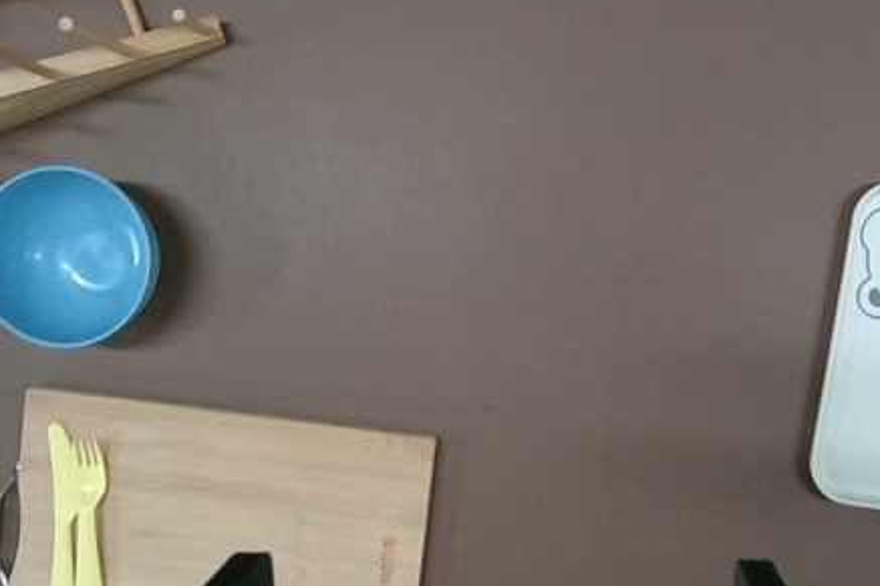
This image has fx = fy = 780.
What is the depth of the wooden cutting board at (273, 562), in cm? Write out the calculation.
Physical size ~ 32.5 cm
Endpoints: (22, 531), (419, 580)
Size in pixels = sqrt((419 - 22)**2 + (580 - 531)**2) = 400 px
Depth = focal length * physical size / size in pixels = 780 * 32.5 / 400 = 63.4 cm
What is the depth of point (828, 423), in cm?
63.8
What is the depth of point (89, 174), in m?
0.574
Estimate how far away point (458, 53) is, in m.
0.623
